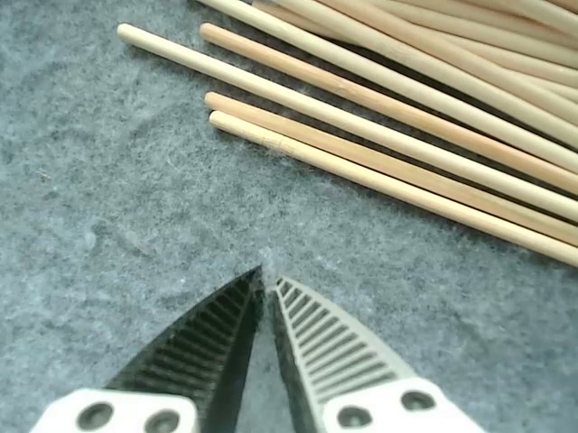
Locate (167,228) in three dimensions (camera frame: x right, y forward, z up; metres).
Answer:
(-0.042, 0.141, -0.005)

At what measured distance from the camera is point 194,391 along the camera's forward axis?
7.7 cm

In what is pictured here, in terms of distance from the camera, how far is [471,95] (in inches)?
5.15

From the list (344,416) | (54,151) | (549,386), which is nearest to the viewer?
(344,416)

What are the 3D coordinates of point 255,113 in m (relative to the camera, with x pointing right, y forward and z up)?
(-0.011, 0.138, 0.035)

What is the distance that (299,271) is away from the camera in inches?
5.35

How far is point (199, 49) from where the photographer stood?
14.6 centimetres

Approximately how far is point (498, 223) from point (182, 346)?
10.0 cm

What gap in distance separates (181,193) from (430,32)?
9.8 centimetres

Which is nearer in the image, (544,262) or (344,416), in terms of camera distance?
(344,416)

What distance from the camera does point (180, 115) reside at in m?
0.14

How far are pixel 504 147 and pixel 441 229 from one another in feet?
0.10

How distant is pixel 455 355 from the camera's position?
12.9 cm

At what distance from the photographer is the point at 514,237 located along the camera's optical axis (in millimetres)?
127

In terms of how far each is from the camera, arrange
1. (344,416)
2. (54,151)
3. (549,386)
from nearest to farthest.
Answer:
(344,416), (549,386), (54,151)

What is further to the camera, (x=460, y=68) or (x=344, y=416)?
(x=460, y=68)

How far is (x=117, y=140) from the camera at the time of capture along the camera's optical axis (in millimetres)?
146

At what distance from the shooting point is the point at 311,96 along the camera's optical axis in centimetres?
13.9

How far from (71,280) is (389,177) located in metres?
0.11

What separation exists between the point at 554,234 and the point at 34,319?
174 mm

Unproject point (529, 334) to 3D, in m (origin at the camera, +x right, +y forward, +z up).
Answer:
(0.075, 0.128, -0.037)

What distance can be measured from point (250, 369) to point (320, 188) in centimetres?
6.4

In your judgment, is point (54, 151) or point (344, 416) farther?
point (54, 151)
